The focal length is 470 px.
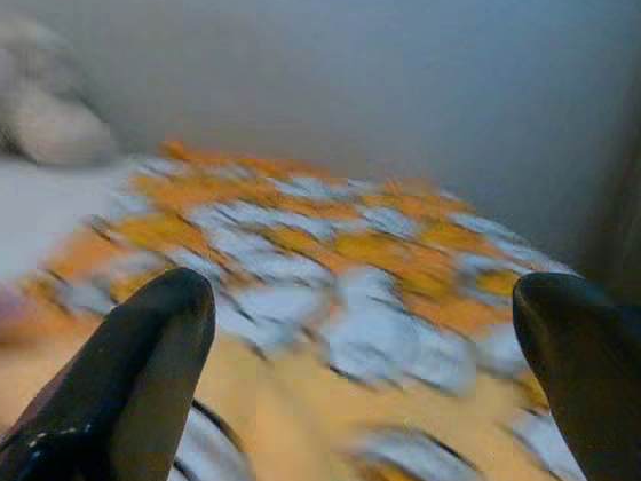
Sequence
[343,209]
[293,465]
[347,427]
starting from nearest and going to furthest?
[293,465] → [347,427] → [343,209]

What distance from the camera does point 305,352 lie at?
1.585 feet

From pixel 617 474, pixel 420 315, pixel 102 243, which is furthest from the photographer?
pixel 102 243

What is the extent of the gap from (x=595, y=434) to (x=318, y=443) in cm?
26.8

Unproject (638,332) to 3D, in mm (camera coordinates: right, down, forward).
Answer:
(49, 14, 70)

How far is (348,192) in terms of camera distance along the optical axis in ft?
3.645

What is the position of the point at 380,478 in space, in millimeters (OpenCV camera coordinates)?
(44, 173, 335)

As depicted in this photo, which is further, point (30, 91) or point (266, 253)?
point (30, 91)

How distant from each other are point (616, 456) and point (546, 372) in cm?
2.1

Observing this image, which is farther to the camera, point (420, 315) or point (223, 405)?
point (420, 315)

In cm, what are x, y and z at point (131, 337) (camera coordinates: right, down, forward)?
(-2.9, 1.5, 7.1)

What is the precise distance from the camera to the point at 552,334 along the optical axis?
3.42 inches

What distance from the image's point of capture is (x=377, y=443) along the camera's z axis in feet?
1.197

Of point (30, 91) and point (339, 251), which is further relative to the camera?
point (30, 91)

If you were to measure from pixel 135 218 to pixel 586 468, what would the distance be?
2.664 feet

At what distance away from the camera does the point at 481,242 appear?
0.886 meters

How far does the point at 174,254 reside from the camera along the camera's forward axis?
2.234ft

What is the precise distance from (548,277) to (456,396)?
14.85 inches

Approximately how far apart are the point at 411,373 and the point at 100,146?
0.890 metres

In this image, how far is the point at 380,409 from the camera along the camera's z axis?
0.408m

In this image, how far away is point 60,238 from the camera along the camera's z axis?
2.315 feet

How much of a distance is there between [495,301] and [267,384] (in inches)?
15.84

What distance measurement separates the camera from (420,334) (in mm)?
538
